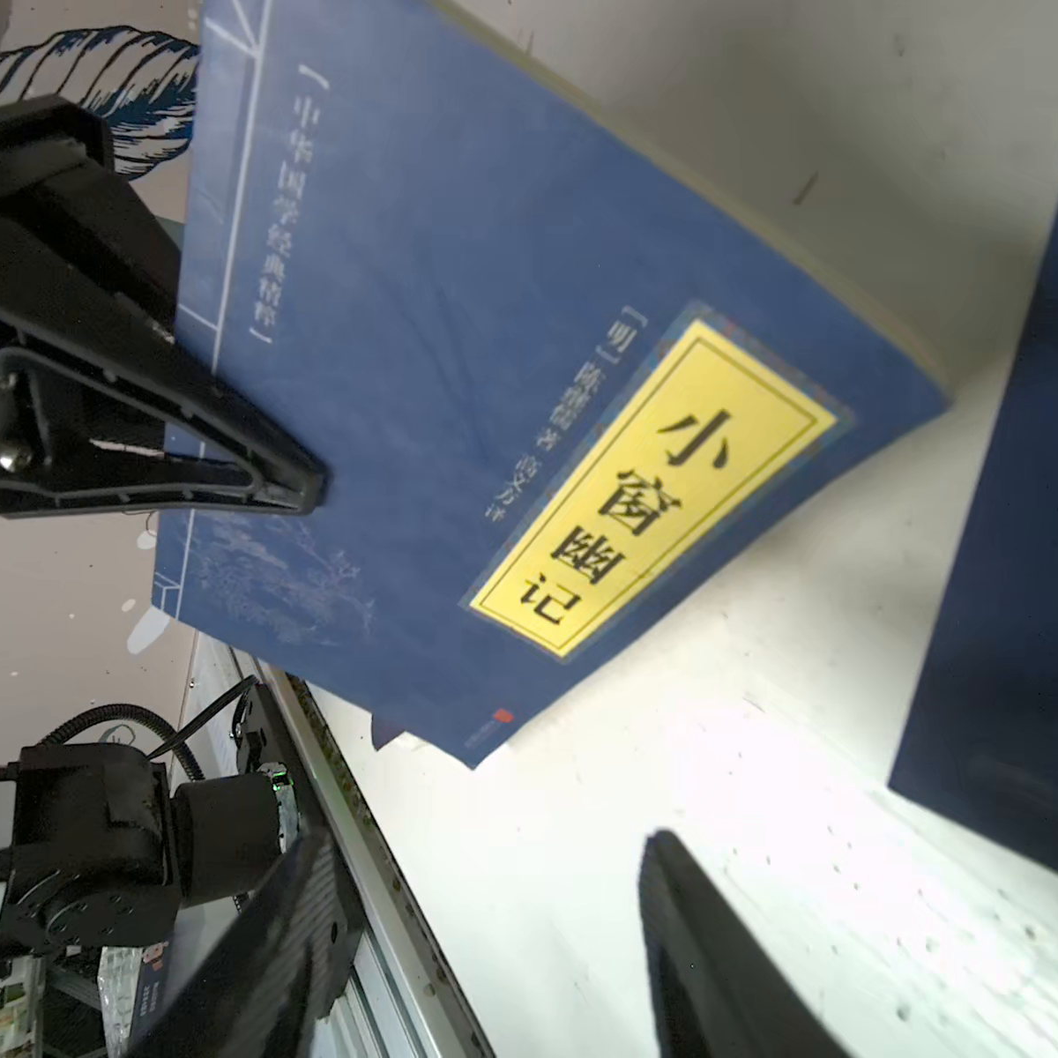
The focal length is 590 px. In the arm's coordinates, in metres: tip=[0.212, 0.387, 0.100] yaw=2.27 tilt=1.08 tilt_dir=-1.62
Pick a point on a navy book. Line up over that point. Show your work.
Navy book: at (568, 372)
Spot straight below the gripper: (769, 788)
Error right in the picture ≈ 0.010 m (measured in the arm's xy plane; from this camera angle, the point appears left of the landing spot)
Error up in the picture ≈ 0.077 m
Picture right, in the arm's axes = (cos(yaw), sin(yaw)) = (cos(2.27), sin(2.27)) = (-0.644, 0.765)
Picture up, in the arm's axes = (-sin(yaw), cos(yaw)) = (-0.765, -0.644)
Move = error right × picture right + error up × picture up = 0.010 × (-0.644, 0.765) + 0.077 × (-0.765, -0.644) = (-0.065, -0.042) m
New position = tip + move = (0.212, 0.387) + (-0.065, -0.042) = (0.147, 0.345) m
Length of the move = √((-0.065)² + (-0.042)²) = 0.077 m
Lined up before the move (within 0.02 m)? 0.077 ≥ 0.02, so no
